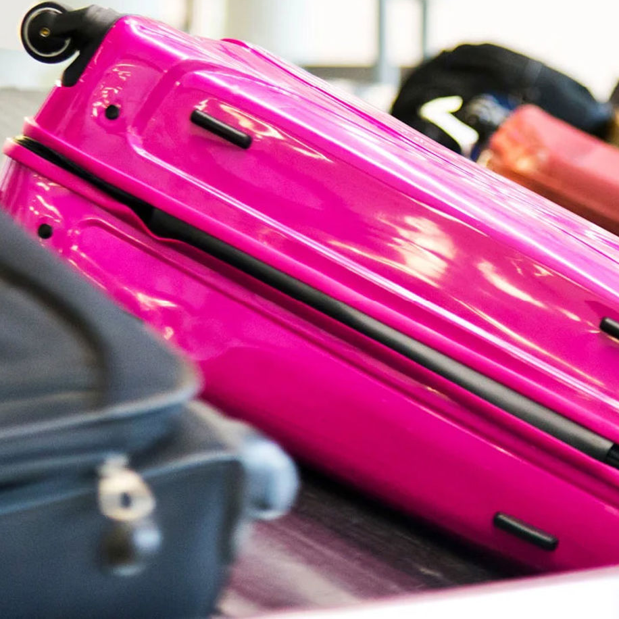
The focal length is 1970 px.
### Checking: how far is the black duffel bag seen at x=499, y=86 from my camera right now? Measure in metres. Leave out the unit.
3.01

